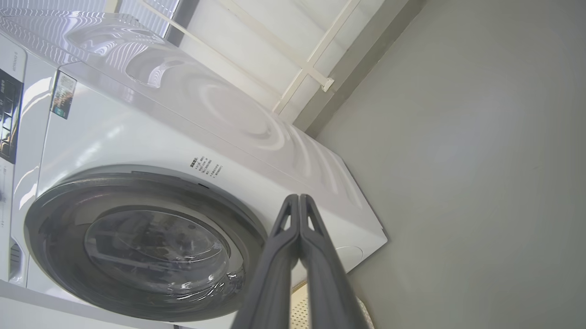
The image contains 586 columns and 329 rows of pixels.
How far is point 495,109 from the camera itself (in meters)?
0.530

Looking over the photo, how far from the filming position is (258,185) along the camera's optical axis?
41.6cm

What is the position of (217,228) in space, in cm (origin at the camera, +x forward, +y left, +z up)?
(41.5, 14.2, -12.0)

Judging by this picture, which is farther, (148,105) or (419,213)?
(419,213)

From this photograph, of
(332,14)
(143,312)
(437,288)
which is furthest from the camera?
(332,14)

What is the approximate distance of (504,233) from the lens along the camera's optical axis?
0.390m

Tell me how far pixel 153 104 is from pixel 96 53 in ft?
0.438

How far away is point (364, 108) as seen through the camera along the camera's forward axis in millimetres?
1045

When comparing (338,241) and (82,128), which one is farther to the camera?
(338,241)

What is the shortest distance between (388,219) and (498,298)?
294 millimetres

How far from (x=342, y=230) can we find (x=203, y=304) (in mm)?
396

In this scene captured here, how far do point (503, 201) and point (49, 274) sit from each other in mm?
913

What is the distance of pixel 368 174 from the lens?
0.788m

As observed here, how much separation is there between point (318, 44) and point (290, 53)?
0.147 metres

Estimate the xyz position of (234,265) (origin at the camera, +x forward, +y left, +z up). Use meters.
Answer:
(0.488, 0.131, -0.226)

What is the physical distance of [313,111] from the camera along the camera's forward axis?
129.0 cm

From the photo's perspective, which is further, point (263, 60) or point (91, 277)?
point (263, 60)

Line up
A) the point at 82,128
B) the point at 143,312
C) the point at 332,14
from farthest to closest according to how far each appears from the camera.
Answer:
the point at 332,14 > the point at 143,312 > the point at 82,128

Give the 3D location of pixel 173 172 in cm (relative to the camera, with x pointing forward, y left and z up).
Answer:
(38.0, 20.3, -1.3)

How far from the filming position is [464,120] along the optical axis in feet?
1.923

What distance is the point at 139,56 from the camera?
0.475 metres

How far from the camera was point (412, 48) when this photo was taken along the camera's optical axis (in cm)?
96.1

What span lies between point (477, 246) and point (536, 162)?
191 millimetres
